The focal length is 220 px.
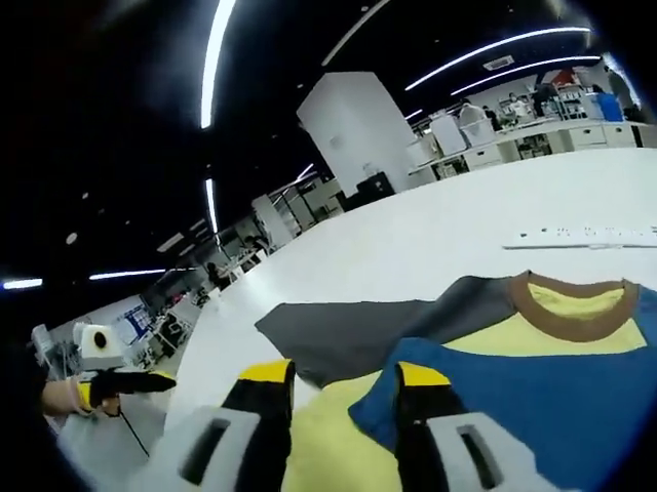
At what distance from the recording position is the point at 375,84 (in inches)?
94.01

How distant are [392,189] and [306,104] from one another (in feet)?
6.226

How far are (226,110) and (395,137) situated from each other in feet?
7.694

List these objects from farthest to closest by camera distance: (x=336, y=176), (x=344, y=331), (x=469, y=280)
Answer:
(x=336, y=176)
(x=344, y=331)
(x=469, y=280)

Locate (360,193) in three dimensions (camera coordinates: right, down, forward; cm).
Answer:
(24.9, -88.9, 265.0)

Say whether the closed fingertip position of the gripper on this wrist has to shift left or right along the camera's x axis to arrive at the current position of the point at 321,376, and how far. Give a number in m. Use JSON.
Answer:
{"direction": "left", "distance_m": 0.031}

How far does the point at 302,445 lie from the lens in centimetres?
12.6

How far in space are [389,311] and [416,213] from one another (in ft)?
1.304

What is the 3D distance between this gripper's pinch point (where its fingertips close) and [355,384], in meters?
0.066

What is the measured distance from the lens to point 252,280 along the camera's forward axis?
0.993 m

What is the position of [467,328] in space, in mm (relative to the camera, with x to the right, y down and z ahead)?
(108, 56, 157)

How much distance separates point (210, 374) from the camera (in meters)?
0.320

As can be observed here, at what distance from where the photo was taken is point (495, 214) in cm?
31.0

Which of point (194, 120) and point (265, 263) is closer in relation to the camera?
point (265, 263)

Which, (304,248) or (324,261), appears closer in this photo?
(324,261)

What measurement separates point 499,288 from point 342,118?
2.894 metres

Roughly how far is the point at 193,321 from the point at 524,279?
53.85 inches

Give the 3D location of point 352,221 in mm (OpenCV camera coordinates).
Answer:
(52, -188, 979)

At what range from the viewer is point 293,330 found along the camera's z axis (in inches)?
12.94

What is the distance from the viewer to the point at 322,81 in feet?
7.069

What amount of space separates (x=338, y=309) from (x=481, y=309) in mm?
209

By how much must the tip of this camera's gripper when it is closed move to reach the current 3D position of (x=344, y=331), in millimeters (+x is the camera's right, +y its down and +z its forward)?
(-7, 30, 131)

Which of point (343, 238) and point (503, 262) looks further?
point (343, 238)

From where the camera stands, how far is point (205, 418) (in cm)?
4.5

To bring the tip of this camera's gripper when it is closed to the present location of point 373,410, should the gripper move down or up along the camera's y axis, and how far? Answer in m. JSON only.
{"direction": "down", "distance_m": 0.053}

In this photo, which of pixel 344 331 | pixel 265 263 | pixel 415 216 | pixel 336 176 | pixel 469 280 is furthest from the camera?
pixel 336 176

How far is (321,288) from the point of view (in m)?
0.433
